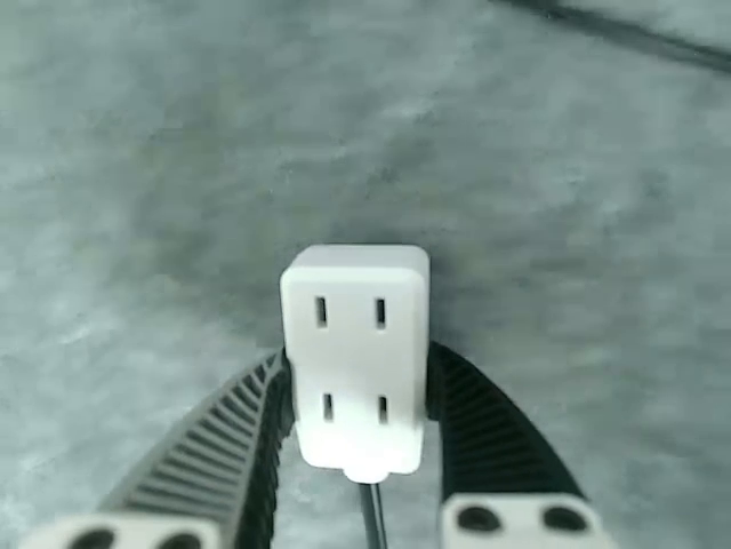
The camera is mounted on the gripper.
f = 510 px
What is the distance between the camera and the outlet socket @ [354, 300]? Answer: Approx. 10.4 cm.
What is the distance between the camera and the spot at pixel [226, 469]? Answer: Approx. 8.6 cm.
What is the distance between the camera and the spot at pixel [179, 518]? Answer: Approx. 7.6 cm.
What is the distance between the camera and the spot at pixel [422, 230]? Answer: Approx. 11.9 cm.
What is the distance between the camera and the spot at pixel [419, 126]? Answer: Approx. 11.2 cm.
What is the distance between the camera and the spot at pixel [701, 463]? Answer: Approx. 13.2 cm.
